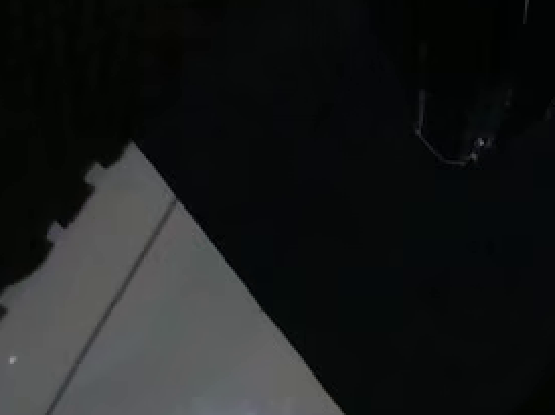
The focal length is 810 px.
Please tell me the depth of the spot at (21,365) as seen from the camera. (Unit: centimeters) Format: JSON
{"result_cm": 60.5}
How far does the spot at (11,375) lie from the point of view of this shot? (Unit: centimeters) Format: JSON
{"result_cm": 60.5}
depth of the spot at (256,302)
(Unit: centimeters) Format: JSON
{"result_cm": 60.4}
Let me know the depth of the spot at (161,298). (Unit: centimeters) Format: JSON
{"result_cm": 60.6}
If you stretched a string from the spot at (312,383) straight to the spot at (161,298), how long would it be? (Unit: centimeters) Format: JSON
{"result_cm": 12.9}
